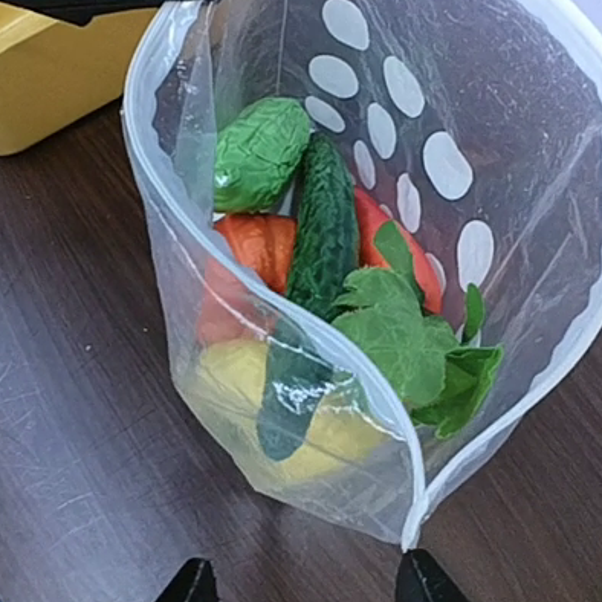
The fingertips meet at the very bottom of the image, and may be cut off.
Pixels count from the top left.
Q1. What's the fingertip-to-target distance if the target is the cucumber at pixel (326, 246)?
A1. 133 millimeters from the fingertips.

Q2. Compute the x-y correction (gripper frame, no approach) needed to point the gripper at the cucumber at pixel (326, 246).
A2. The gripper should go 9 millimeters to the right and 26 millimeters up.

